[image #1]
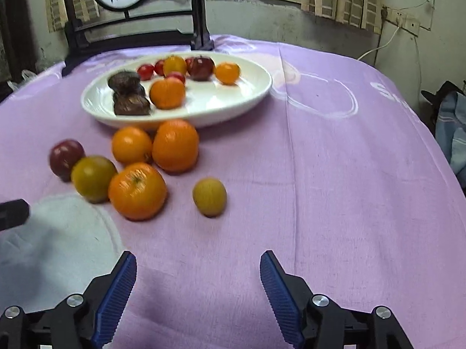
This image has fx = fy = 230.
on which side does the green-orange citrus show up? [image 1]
Left
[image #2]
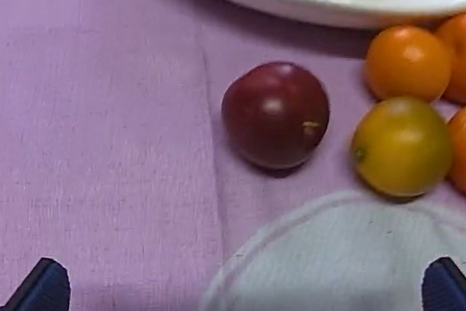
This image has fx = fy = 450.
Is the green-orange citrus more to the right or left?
Right
